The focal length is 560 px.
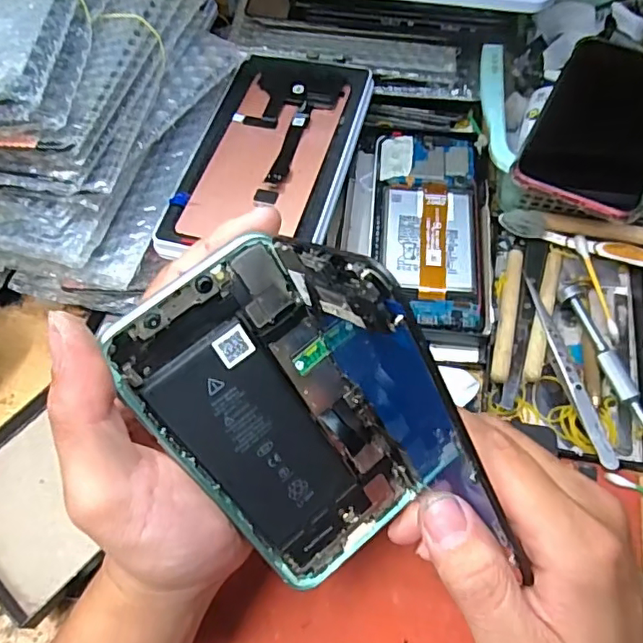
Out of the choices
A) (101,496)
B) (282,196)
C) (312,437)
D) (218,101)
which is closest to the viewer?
(101,496)

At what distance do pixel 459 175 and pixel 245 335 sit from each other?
0.847 ft

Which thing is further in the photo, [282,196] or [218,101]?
[218,101]

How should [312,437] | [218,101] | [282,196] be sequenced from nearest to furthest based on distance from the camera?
[312,437], [282,196], [218,101]

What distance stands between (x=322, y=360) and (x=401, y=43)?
11.62 inches

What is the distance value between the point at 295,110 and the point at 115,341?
0.832ft

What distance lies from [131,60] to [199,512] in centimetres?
24.3

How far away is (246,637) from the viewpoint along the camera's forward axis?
0.946ft

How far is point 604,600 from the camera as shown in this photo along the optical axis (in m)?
0.19

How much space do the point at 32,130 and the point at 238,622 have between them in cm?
26.8

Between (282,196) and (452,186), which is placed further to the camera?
(452,186)

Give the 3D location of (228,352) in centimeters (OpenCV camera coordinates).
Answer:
(-3.4, 1.1, 20.2)

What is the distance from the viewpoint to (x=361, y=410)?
0.24m

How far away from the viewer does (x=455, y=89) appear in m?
0.42

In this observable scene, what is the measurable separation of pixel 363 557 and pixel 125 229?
0.23 metres

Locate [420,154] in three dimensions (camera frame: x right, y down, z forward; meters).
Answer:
(0.073, -0.122, 0.408)

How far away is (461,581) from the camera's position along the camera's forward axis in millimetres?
189

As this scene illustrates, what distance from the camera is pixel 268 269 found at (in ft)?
0.66

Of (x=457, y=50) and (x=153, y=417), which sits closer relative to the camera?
(x=153, y=417)

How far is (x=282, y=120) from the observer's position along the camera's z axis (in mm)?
377

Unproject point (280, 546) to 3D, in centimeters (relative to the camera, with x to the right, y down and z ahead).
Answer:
(-1.7, 9.6, 23.8)

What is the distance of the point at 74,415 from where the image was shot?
171mm

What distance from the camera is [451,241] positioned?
374 mm
